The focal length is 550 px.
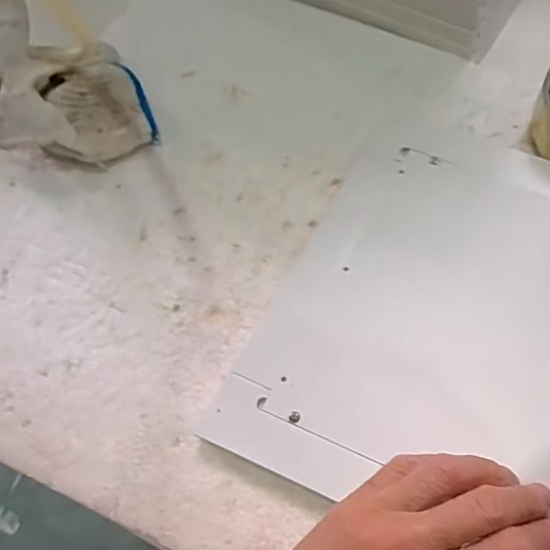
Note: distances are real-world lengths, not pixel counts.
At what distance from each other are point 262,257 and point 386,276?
84mm

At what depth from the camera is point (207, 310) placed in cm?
37.0

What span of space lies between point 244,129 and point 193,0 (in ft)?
0.449

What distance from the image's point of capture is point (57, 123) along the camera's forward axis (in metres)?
0.435

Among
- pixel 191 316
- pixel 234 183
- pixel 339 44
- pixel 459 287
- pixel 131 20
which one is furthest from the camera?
pixel 131 20

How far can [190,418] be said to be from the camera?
0.332m

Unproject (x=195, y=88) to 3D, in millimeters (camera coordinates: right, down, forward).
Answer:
(-48, -130, 470)

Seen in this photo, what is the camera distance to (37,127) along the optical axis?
432 millimetres

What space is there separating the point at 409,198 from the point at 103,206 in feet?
0.681

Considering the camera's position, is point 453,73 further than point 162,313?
Yes

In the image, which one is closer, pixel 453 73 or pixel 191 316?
pixel 191 316

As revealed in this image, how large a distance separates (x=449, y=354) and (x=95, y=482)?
21.6 centimetres

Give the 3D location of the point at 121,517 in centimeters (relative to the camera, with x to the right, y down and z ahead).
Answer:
(-8.3, 13.7, 31.7)

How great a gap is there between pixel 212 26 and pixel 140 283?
0.744 feet

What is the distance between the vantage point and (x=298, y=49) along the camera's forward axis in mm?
469

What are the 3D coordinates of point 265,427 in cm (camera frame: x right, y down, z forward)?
(-0.4, 8.5, 30.6)

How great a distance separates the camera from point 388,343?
322mm

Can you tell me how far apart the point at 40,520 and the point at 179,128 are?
3.584ft

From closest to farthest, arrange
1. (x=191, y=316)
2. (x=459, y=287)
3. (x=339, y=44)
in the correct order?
(x=459, y=287) < (x=191, y=316) < (x=339, y=44)

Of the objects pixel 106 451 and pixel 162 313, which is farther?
pixel 162 313

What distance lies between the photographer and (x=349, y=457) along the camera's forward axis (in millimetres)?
292

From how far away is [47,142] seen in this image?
42.8 cm

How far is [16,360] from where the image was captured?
0.385 metres
